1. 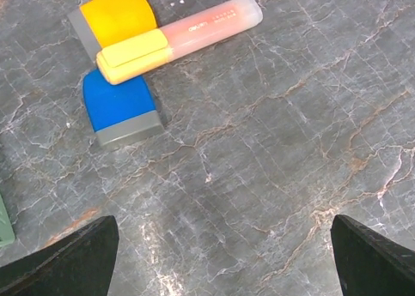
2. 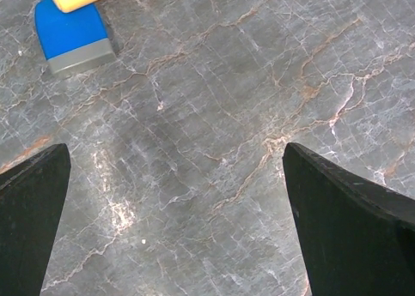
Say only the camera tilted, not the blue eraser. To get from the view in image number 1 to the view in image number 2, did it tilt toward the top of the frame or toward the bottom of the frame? Toward the bottom of the frame
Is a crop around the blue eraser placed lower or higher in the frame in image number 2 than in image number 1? Higher
